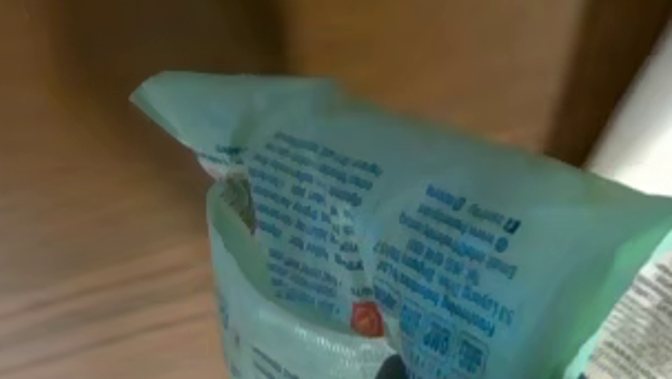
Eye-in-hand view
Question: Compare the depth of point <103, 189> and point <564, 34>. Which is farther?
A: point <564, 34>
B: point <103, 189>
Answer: B

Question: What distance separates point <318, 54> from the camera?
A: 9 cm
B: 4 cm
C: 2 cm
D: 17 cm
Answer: D

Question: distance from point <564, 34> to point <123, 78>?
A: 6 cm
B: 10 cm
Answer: B

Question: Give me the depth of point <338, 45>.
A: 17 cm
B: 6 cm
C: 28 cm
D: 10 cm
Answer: A

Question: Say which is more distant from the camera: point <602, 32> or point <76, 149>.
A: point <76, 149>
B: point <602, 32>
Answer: A

